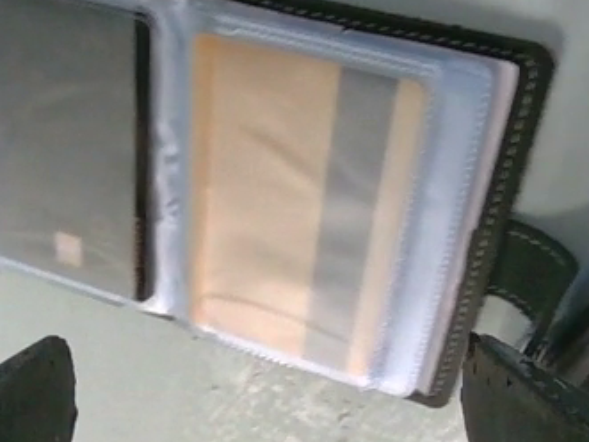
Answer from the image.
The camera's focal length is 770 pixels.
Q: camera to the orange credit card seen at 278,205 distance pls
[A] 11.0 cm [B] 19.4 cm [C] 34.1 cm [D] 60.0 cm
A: B
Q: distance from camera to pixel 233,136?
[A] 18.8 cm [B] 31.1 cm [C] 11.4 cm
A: A
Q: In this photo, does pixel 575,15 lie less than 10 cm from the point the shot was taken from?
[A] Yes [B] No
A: B
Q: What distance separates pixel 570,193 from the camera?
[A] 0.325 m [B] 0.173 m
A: B
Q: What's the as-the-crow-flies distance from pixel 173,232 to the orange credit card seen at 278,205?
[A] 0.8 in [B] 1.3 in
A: B
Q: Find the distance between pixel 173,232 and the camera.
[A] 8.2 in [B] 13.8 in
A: A
